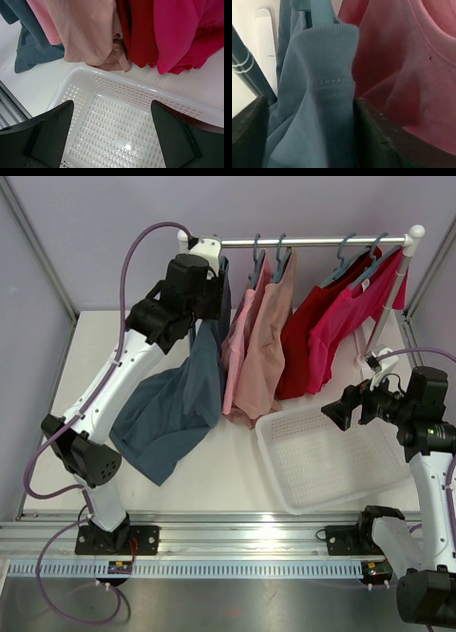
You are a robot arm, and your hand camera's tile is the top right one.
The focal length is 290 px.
What's the distance from my viewpoint to the point at (426, 57), in m?
0.207 m
how far away is the pink shirt at (434, 57) from the camera in this shot
I need it in m.
0.196 m
From the camera, how far is the t-shirt at (317, 138), in m?
0.125 m
